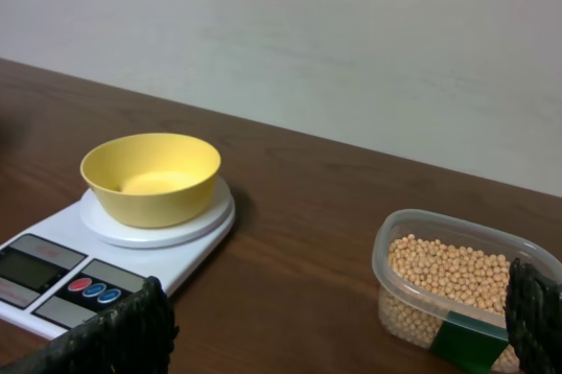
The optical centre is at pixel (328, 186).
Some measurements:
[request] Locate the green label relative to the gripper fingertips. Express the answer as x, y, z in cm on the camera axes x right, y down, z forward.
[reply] 10.0, 7.4, 14.2
